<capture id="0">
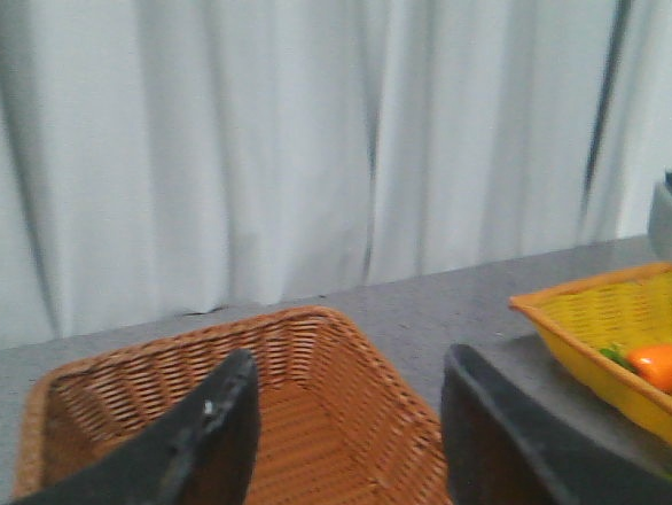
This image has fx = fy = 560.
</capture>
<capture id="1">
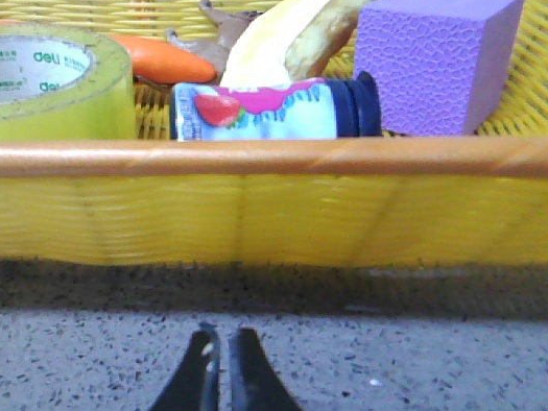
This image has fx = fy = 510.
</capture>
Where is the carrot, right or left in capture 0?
right
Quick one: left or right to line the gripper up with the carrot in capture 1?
left
